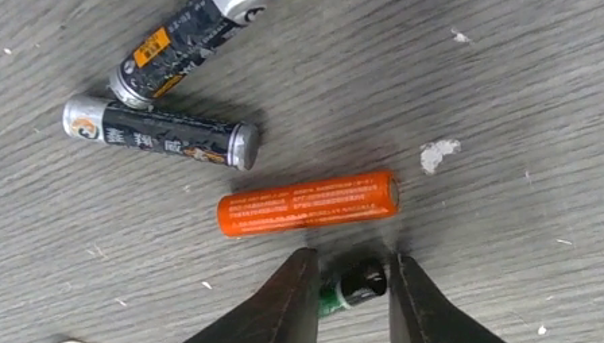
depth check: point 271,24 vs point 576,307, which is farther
point 576,307
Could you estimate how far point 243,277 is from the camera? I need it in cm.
16.6
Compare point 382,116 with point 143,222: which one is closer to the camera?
point 382,116
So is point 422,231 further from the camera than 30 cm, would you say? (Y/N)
N
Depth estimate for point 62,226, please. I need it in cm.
17.3
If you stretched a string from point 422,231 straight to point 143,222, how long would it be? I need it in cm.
7.6
